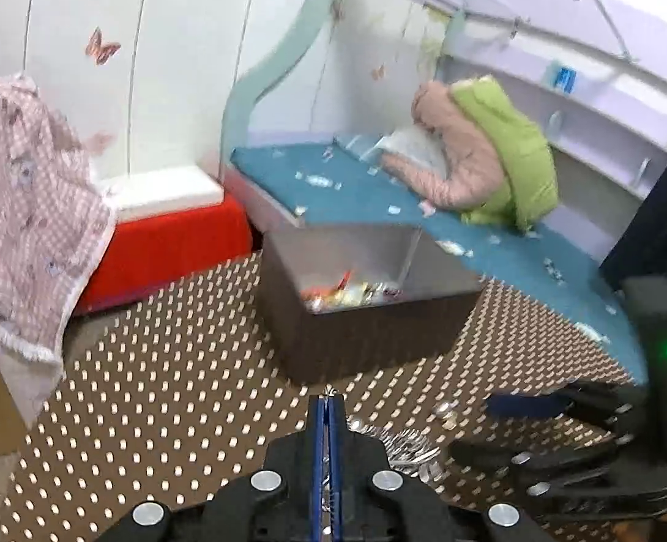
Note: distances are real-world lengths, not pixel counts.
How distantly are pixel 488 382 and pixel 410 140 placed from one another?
1339 millimetres

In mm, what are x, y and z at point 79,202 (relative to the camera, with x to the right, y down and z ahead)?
(-723, -217, 892)

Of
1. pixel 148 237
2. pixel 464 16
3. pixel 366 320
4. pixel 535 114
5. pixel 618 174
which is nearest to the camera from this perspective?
pixel 366 320

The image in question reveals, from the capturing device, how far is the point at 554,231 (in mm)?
1559

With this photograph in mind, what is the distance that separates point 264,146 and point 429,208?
0.726m

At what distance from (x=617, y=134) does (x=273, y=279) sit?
1.673 m

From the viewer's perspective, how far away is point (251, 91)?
52.67 inches

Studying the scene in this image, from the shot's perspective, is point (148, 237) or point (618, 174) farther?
point (618, 174)

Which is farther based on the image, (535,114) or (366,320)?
(535,114)

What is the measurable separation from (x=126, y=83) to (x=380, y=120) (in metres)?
1.220

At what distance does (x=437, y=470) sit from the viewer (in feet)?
0.659

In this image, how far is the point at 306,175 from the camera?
4.401 feet

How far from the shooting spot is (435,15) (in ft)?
5.215

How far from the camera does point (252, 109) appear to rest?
4.585 feet

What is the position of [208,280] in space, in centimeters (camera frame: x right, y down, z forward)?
(-10.7, 0.7, 31.1)

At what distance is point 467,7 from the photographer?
5.193 ft

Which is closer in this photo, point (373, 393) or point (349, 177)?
point (373, 393)

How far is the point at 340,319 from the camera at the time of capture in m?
0.212

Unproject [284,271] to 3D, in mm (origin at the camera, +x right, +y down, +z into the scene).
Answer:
(-30, 0, 230)

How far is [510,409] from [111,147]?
140.5 cm

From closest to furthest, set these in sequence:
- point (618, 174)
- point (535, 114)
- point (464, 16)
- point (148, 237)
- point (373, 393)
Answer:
1. point (373, 393)
2. point (148, 237)
3. point (618, 174)
4. point (535, 114)
5. point (464, 16)

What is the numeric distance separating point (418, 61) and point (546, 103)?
689 millimetres

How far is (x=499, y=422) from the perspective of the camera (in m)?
0.241
